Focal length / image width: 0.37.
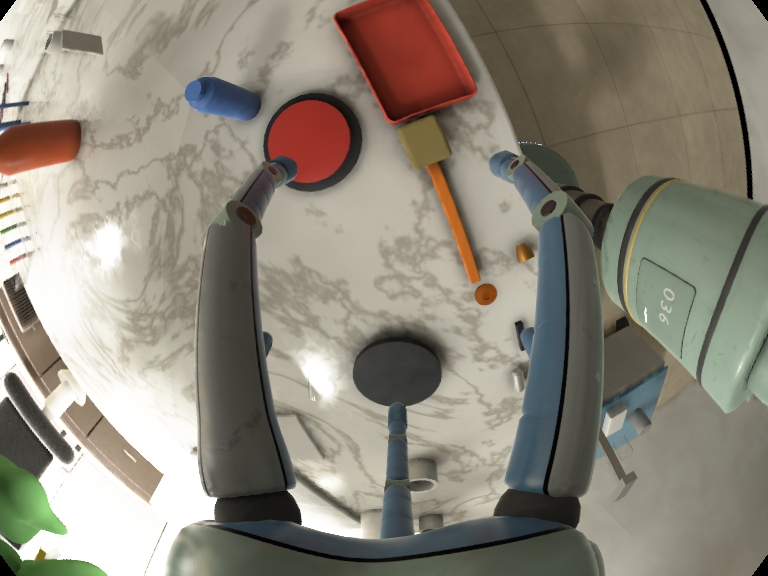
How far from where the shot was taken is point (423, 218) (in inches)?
14.47

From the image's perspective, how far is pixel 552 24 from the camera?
29.47 inches

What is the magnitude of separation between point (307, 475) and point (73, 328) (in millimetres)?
945

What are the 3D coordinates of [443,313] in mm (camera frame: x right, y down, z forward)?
(92, 39, 426)

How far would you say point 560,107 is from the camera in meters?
0.943

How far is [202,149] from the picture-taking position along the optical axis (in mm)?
331

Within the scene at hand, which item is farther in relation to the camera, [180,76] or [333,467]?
[333,467]

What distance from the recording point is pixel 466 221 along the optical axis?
0.366 metres

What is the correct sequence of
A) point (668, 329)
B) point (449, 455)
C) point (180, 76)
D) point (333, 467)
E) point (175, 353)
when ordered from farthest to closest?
point (333, 467)
point (449, 455)
point (175, 353)
point (180, 76)
point (668, 329)

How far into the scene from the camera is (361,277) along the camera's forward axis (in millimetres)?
407

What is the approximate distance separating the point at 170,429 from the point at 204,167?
85.0 cm

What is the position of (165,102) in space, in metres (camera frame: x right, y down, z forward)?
(-0.360, -0.306, 0.292)

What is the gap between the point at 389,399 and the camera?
1.557 ft

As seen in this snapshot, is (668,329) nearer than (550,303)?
No

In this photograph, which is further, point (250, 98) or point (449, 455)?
point (449, 455)

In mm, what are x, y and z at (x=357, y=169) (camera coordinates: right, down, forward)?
(-35, -154, 344)

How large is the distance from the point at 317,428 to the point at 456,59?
2.336ft

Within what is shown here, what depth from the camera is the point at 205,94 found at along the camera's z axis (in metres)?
0.203

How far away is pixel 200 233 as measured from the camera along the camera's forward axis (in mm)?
387

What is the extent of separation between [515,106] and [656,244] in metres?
1.042

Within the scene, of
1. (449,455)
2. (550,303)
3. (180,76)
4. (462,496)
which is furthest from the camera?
(462,496)

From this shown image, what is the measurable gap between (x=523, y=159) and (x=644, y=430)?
1.844m

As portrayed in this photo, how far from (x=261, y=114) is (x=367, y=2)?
8.27 inches
